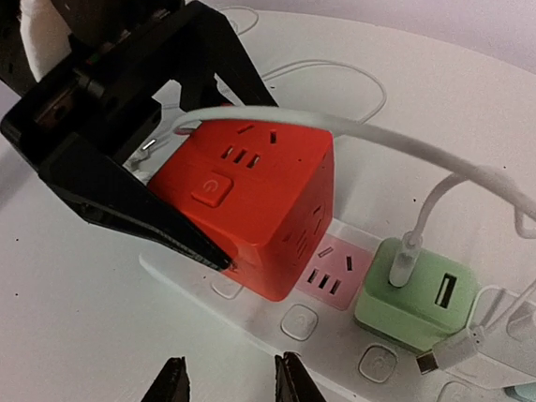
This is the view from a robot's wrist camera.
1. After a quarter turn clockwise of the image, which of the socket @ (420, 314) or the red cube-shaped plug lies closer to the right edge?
the red cube-shaped plug
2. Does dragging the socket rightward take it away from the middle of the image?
yes
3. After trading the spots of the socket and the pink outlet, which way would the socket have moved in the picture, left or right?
left
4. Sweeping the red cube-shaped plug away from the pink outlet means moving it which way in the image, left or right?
left
